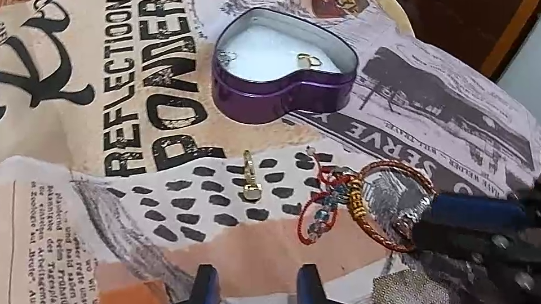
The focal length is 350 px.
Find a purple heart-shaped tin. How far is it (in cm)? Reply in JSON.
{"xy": [282, 91], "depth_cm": 20.9}
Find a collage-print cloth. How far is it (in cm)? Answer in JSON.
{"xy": [34, 220], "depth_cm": 12.5}
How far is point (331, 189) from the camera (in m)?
0.19
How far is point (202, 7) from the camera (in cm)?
27.9
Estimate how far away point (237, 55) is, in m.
0.23
